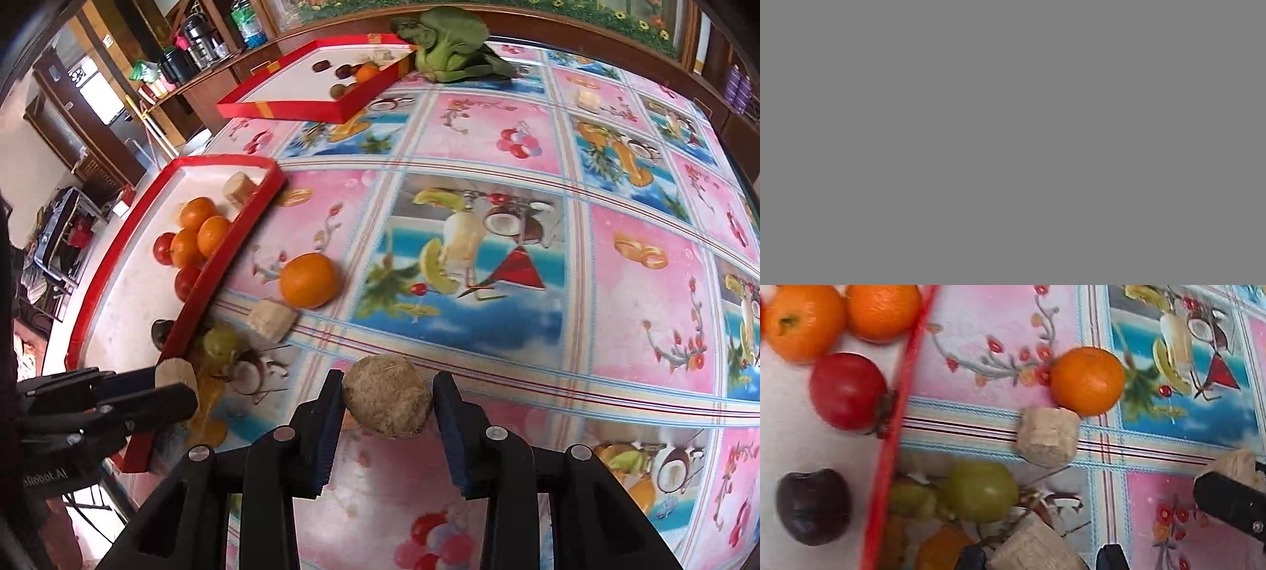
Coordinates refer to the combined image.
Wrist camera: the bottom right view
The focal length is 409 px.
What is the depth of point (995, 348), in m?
0.200
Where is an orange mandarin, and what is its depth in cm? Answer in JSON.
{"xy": [1088, 379], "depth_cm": 18.0}
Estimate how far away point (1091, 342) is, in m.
0.226
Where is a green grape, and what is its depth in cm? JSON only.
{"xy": [982, 491], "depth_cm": 15.3}
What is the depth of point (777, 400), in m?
0.142
